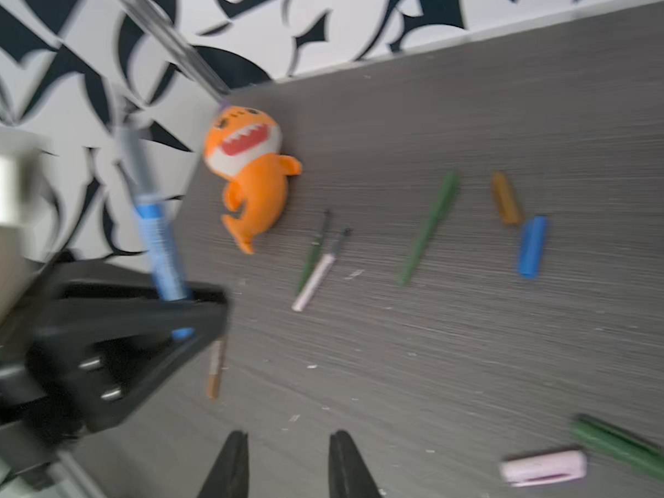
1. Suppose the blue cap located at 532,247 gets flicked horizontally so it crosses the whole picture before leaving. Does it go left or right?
left
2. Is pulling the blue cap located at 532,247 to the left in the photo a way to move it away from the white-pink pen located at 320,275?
no
